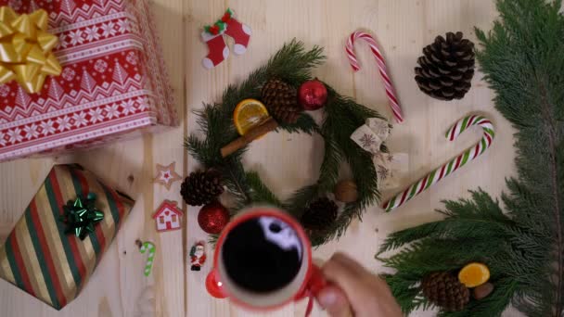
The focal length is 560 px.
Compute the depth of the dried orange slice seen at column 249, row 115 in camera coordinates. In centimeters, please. 72.2 centimeters
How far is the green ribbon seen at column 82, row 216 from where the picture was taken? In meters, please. 0.713 meters
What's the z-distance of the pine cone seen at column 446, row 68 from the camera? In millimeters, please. 686 millimeters
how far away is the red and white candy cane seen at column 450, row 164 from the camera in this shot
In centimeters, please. 74.1 centimeters
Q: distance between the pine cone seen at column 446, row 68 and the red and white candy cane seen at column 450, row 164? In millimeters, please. 133 millimeters
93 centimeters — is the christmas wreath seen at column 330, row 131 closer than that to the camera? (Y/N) Y
